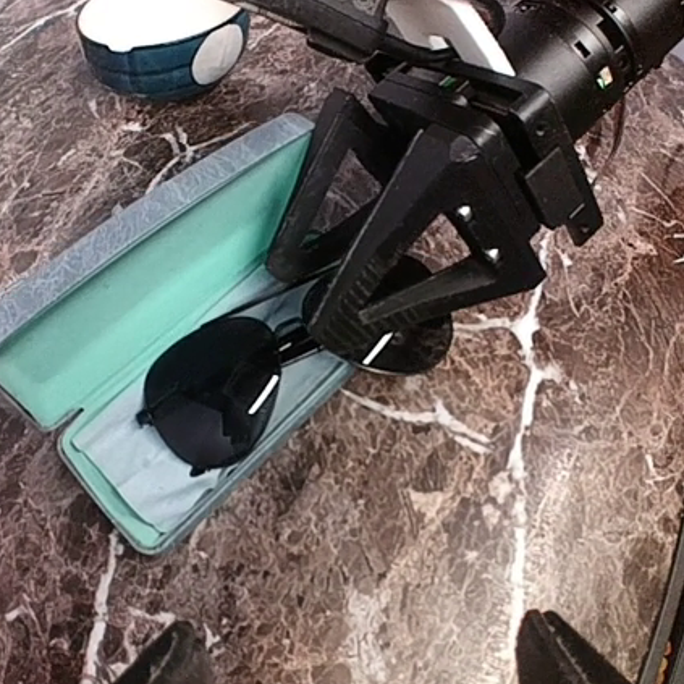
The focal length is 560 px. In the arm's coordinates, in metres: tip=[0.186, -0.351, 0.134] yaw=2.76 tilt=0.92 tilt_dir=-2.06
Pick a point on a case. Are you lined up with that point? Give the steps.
Case: at (70, 340)
Going straight down, the gripper lands at: (325, 636)
Offset right in the image ≈ -0.101 m
Offset up in the image ≈ 0.099 m
Image right, in the arm's axes = (cos(yaw), sin(yaw)) = (cos(2.76), sin(2.76)) = (-0.928, 0.372)
Image up, in the arm's axes = (-sin(yaw), cos(yaw)) = (-0.372, -0.928)
Move = offset right * image right + offset up * image up = -0.101 * (-0.928, 0.372) + 0.099 * (-0.372, -0.928) = (0.057, -0.129) m
New position = tip + move = (0.186, -0.351) + (0.057, -0.129) = (0.243, -0.480) m
Length of the move = sqrt(0.057^2 + (-0.129)^2) = 0.141 m
Lined up (within 0.02 m)? 0.141 >= 0.02, so no
